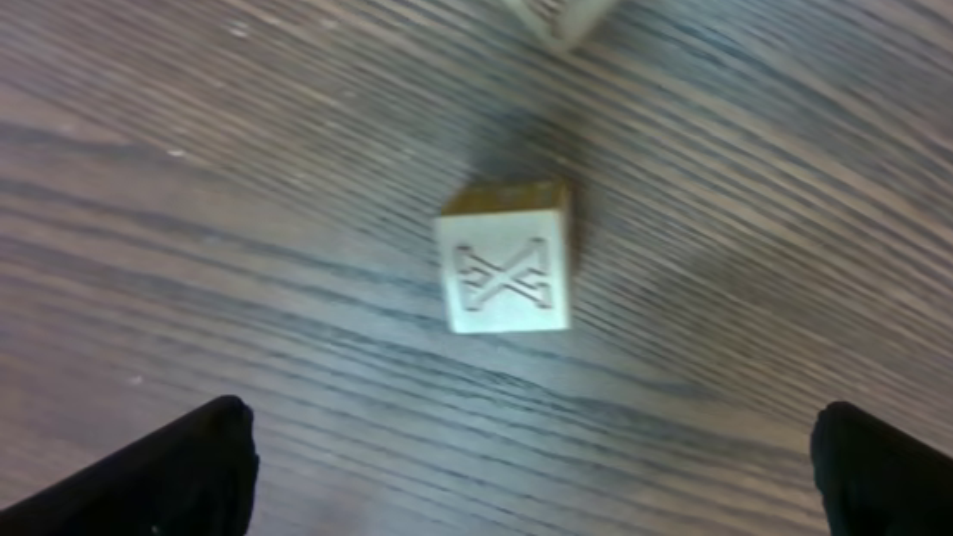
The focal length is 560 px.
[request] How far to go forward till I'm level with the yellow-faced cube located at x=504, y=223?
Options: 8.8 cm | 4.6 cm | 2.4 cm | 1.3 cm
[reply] 4.6 cm
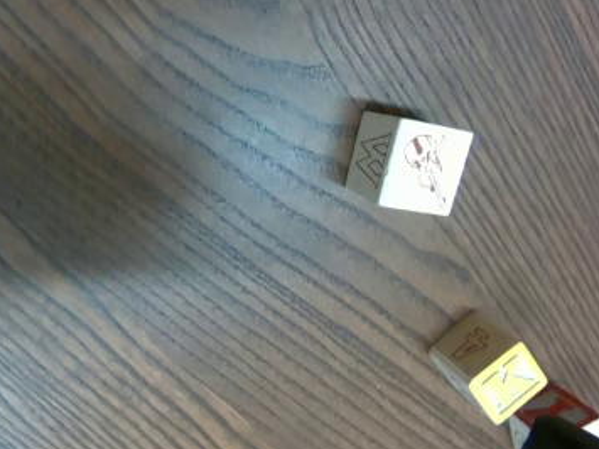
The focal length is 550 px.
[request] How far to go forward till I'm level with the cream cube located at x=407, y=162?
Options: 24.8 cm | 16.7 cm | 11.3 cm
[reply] 11.3 cm
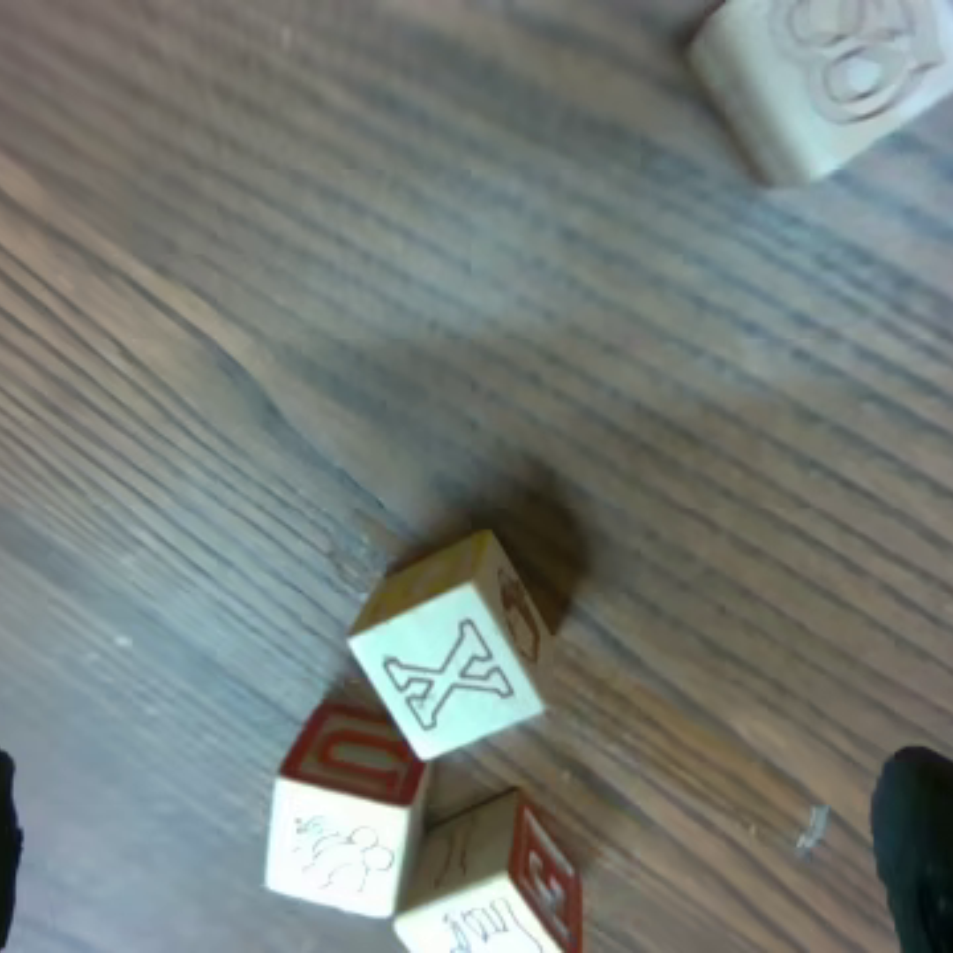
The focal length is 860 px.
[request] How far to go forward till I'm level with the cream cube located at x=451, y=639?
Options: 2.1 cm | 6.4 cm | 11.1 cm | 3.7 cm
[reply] 6.4 cm
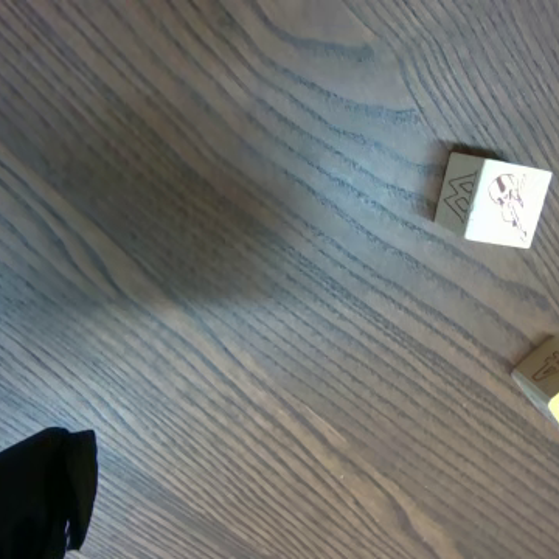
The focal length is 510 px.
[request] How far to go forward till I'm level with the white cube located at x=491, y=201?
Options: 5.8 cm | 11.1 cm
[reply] 11.1 cm
